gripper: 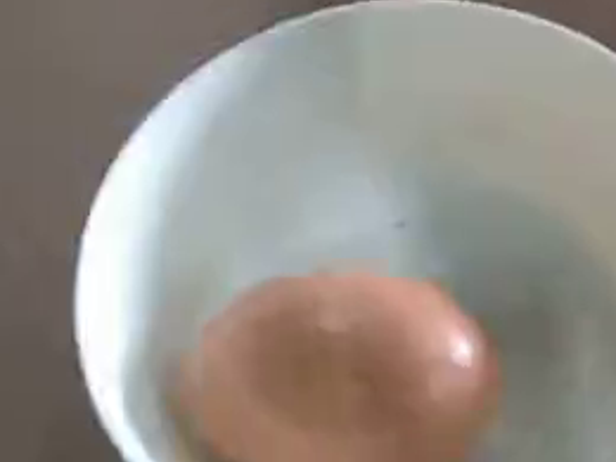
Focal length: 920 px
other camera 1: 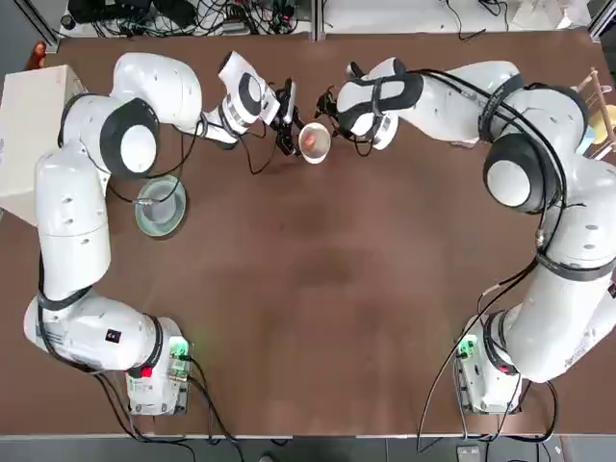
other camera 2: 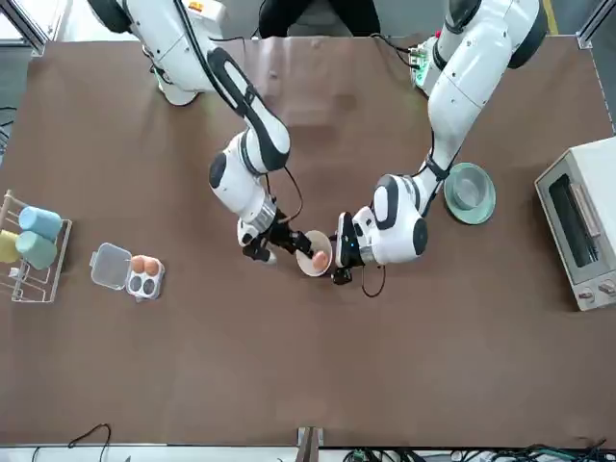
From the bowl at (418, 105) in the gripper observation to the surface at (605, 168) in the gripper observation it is 4.0cm.
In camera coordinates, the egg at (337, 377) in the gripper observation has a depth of 16.6cm.
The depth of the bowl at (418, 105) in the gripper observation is 18.6cm.
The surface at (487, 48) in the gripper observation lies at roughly 17.8cm from the camera.
